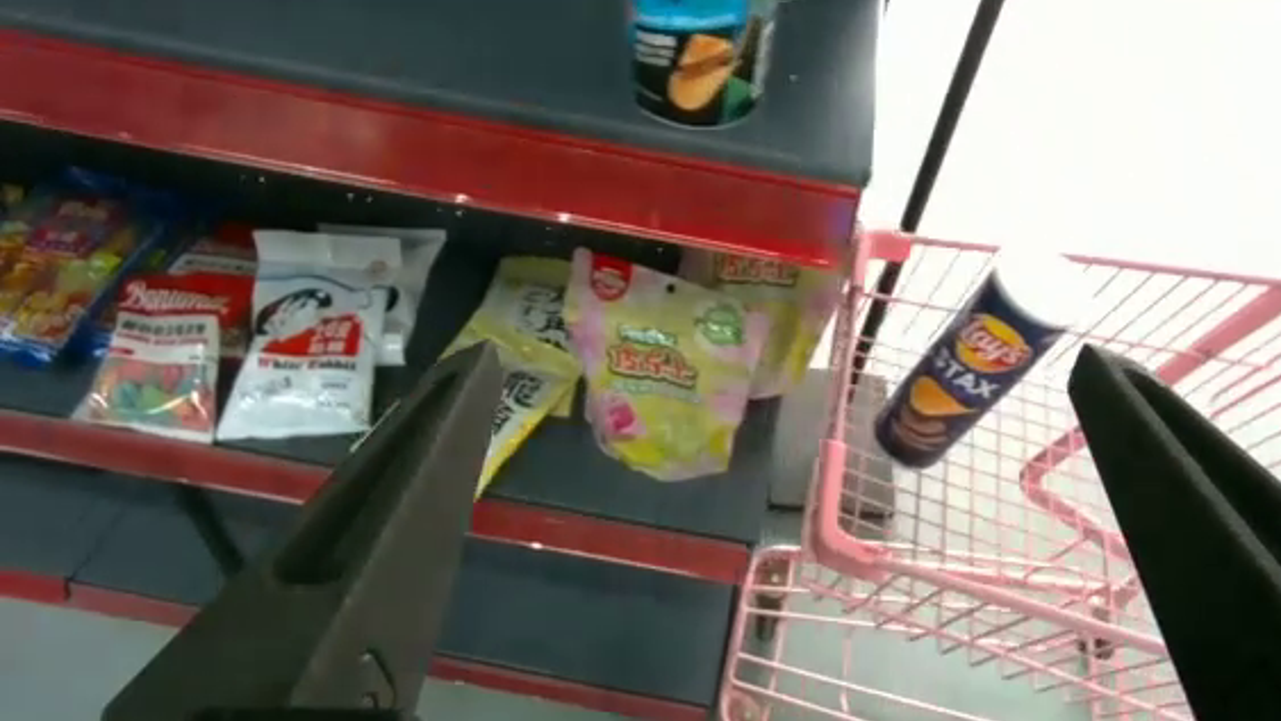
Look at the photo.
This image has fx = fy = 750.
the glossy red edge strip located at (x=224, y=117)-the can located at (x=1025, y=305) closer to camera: glossy red edge strip
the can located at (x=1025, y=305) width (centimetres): 6.1
